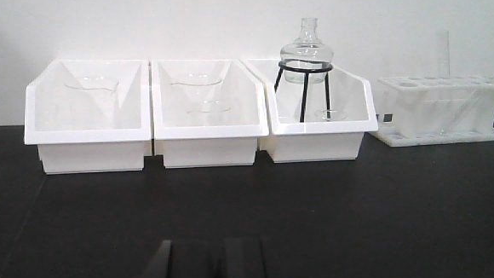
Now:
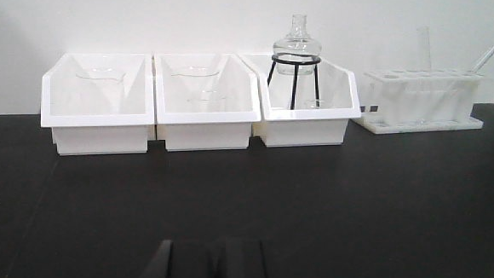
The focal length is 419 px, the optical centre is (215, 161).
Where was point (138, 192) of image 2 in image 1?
[132, 219]
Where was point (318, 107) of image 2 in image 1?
[329, 118]
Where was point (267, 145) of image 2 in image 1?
[275, 161]
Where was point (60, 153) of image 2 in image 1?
[46, 171]
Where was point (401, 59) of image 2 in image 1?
[416, 64]
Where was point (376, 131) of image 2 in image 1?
[392, 144]
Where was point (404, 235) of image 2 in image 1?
[438, 272]
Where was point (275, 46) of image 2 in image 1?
[283, 52]
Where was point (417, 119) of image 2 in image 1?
[436, 130]
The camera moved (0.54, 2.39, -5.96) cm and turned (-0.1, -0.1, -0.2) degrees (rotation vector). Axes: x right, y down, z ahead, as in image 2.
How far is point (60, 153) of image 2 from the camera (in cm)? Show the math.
Same point in image 1: (46, 171)
Lens distortion: small
Without the rotation = (46, 171) rotated by (0.1, 0.1, 0.2) degrees = (47, 170)
Shift in y = 170 − 153 = 17 px
Pixels from centre = 170 − 161 = 9 px
Depth = (focal length × move down − pixels from centre × move ahead) / shift = (419 × 2.39 − 9 × (-5.96)) / 17 = (1001.41 − (-53.64)) / 17 = 1055.05 / 17 = 62.1 cm
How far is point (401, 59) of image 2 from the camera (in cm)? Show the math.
Same point in image 1: (416, 64)
Lens distortion: small
Without the rotation = (416, 64) rotated by (0.1, 0.1, 0.2) degrees = (417, 64)
Shift in x = 417 − 401 = 16 px
Pixels from centre = 417 − 215 = 202 px
Depth = (focal length × move right − pixels from centre × move ahead) / shift = (419 × 0.54 − 202 × (-5.96)) / 16 = (226.26 − (-1203.92)) / 16 = 1430.18 / 16 = 89.4 cm
